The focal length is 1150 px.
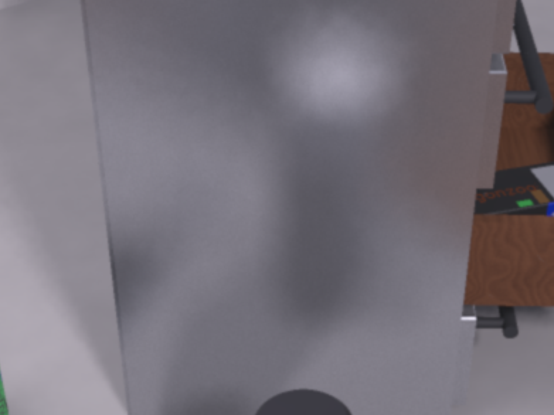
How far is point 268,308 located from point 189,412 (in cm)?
10.8

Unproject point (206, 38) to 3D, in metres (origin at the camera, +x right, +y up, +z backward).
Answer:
(-0.038, 0.090, -0.612)

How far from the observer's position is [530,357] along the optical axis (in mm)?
825

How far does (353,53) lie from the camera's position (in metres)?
0.613

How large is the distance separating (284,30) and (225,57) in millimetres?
35

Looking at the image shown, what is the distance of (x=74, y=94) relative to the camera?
45.23 inches

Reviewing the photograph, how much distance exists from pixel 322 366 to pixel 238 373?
0.181 feet

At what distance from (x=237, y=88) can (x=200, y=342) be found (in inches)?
7.36

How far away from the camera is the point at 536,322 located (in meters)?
0.857

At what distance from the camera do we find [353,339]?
728mm

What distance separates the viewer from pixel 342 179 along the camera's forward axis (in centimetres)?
65.9

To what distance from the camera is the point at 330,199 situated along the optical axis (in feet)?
2.188

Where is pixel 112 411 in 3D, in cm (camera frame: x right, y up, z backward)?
(-11.2, -13.9, -78.4)

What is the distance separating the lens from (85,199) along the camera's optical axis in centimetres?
99.6

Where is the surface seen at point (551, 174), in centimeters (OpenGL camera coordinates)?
(18.7, 2.2, -77.3)

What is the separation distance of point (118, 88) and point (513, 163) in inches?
13.72

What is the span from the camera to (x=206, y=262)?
27.46 inches
